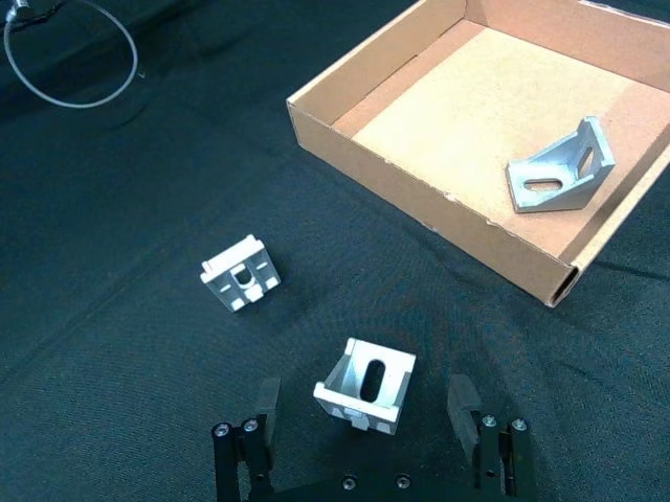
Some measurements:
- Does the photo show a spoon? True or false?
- False
- Along the viewing direction, how far away is the box at column 420, row 199? If it isn't there, say "absent".
- 9.3 inches
